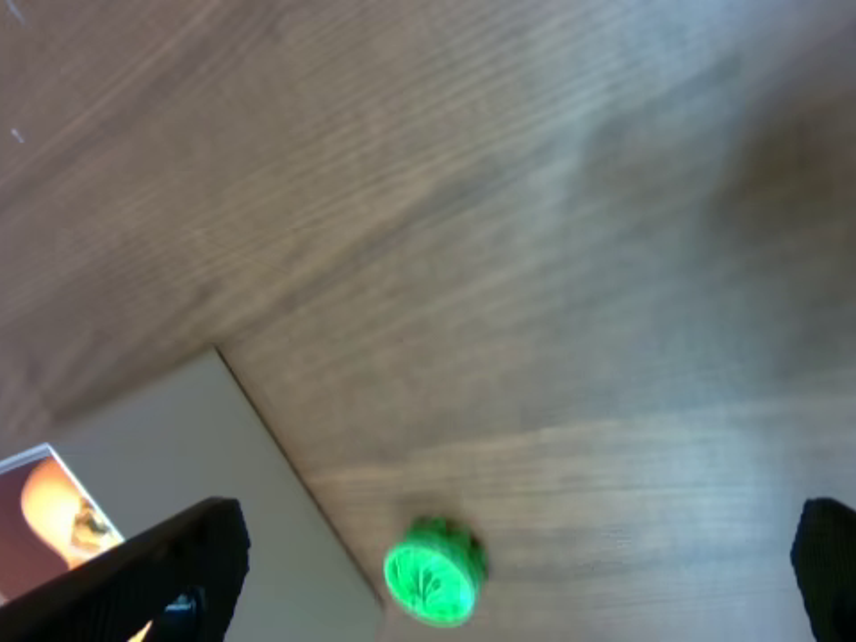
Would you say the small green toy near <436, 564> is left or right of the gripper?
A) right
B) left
B)

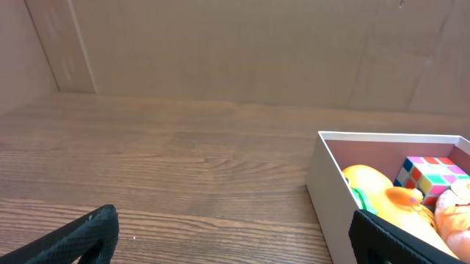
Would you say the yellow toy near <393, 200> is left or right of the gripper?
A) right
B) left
A)

